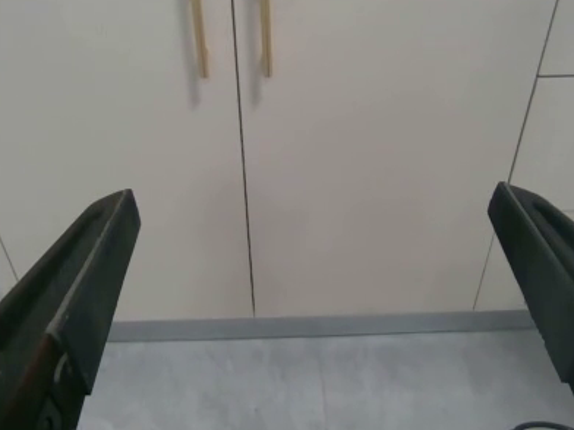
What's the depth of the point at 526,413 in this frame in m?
0.818
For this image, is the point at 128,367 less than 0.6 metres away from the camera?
no
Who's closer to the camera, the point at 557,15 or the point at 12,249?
point at 557,15
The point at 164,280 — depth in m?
0.799
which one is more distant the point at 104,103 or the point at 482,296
point at 482,296
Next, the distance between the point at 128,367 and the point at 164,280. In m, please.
0.228
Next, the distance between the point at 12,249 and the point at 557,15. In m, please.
0.835
